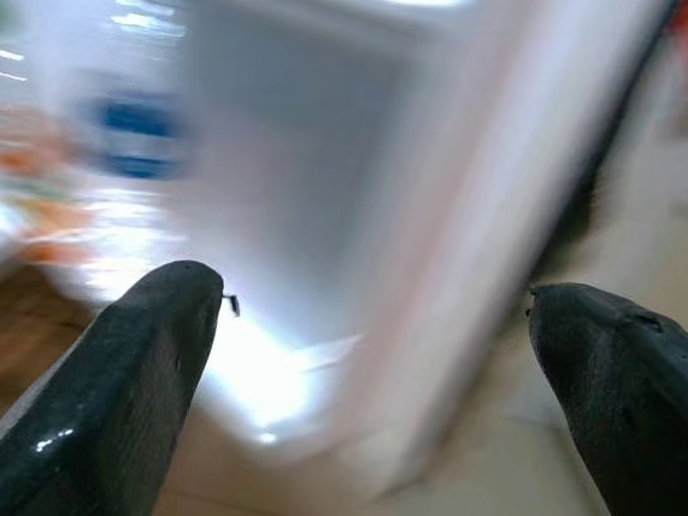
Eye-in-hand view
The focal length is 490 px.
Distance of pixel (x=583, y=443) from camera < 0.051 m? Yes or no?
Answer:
No.
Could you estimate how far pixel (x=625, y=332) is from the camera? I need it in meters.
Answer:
0.074 m.
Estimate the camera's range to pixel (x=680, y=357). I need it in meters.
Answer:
0.068 m.
